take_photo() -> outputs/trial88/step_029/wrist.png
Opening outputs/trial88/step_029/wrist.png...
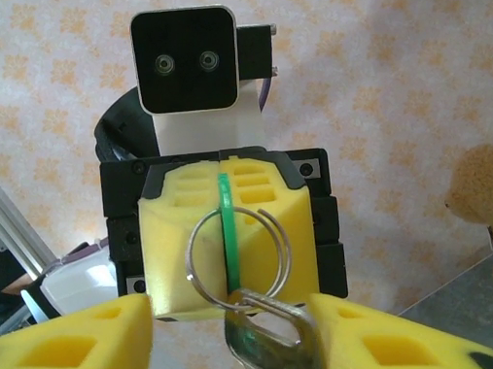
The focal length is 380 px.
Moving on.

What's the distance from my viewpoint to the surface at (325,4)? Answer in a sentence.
It's roughly 67.8 cm from the lens.
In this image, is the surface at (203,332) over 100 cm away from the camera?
No
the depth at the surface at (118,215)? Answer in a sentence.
It's roughly 16.2 cm from the lens.
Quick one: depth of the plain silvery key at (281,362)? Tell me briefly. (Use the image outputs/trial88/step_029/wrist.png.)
Approximately 8.2 cm.
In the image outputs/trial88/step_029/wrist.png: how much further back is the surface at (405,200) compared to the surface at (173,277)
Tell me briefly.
Roughly 64.5 cm.
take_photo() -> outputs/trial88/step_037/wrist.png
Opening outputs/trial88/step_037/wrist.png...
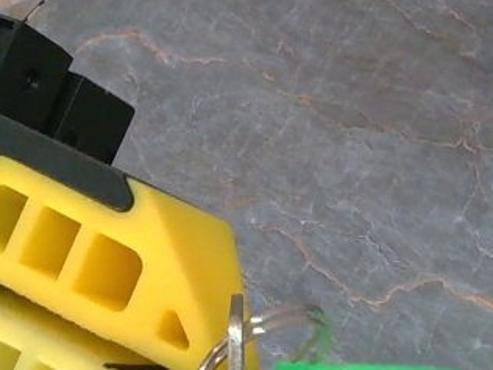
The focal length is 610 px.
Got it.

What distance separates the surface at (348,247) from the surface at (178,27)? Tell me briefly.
Close to 27.1 cm.
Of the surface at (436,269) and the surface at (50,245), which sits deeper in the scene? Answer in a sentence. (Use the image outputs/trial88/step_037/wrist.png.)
The surface at (436,269) lies farther out.
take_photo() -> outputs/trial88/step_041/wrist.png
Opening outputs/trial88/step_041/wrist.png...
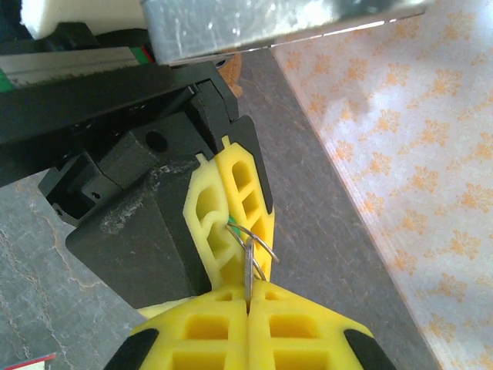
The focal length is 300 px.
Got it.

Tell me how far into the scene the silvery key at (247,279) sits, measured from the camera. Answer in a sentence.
I'd say 8.4 cm.
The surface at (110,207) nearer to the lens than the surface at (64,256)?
Yes
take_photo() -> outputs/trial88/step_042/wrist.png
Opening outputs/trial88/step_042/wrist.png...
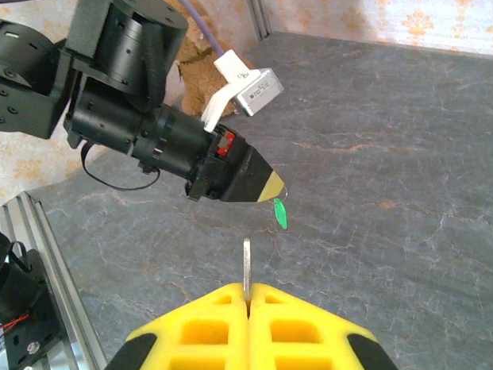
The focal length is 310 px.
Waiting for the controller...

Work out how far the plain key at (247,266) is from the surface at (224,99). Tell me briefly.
Around 20.3 cm, point to point.
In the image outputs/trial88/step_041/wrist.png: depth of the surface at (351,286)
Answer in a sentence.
Its depth is about 58.3 cm.
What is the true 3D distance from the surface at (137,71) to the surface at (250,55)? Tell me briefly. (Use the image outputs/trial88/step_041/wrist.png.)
Looks like 75.3 cm.
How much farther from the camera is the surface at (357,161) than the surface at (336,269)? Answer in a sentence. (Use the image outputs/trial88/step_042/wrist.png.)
That's about 9.5 cm.
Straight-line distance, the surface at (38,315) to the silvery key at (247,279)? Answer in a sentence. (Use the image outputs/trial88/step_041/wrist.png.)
They're about 32.8 cm apart.
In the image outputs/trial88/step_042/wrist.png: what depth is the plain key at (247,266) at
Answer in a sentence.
The camera is 9.3 cm from the plain key at (247,266).
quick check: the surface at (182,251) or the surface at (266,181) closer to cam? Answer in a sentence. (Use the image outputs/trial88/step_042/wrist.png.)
The surface at (266,181) is closer to the camera.
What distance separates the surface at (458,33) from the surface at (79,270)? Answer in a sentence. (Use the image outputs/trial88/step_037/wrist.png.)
That's roughly 39.9 cm.
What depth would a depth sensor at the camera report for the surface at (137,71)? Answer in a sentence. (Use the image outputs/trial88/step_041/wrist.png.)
I'd estimate 7.5 cm.
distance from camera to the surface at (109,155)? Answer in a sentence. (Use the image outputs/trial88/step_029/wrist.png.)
It's 24.7 cm away.
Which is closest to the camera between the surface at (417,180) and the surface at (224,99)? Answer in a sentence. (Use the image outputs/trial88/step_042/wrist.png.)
That's the surface at (224,99).
